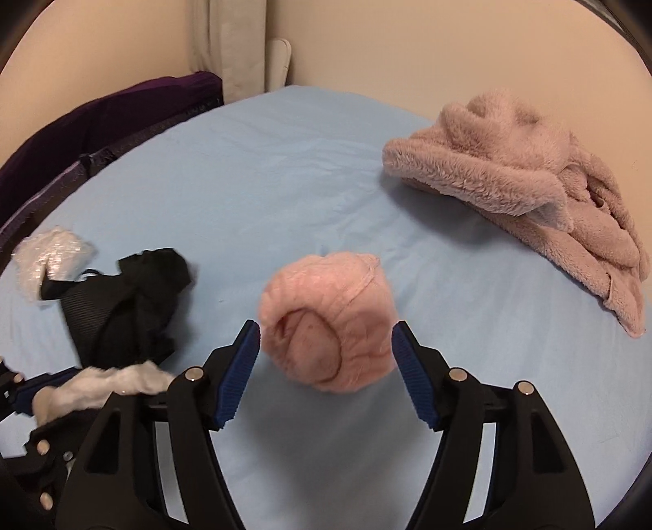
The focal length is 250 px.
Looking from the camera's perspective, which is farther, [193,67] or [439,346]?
[193,67]

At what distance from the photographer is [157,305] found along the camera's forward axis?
0.137 meters

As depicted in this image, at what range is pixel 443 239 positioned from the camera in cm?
24.3

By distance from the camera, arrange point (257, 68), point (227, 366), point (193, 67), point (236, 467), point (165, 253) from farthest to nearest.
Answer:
point (193, 67) → point (257, 68) → point (165, 253) → point (236, 467) → point (227, 366)

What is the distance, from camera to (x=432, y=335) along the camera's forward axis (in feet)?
0.591

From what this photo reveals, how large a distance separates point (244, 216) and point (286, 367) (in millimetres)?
174

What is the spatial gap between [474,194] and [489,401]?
15.0 cm

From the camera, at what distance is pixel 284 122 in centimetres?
40.9

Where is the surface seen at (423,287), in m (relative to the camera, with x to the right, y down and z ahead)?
(0.085, 0.022, 0.207)

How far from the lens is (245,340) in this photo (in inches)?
3.83

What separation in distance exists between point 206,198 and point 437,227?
0.269 m

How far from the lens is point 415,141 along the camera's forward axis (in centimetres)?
19.2

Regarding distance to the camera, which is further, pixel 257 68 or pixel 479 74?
pixel 257 68

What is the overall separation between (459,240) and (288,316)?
0.208m

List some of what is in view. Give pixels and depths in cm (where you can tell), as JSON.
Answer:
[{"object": "tissue", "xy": [114, 383]}, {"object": "pink fuzzy rolled sock", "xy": [330, 322], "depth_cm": 11.8}]

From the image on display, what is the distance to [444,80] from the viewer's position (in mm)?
403

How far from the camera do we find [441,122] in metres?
0.210

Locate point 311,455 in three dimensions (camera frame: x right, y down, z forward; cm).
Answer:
(-0.9, 12.5, 12.6)
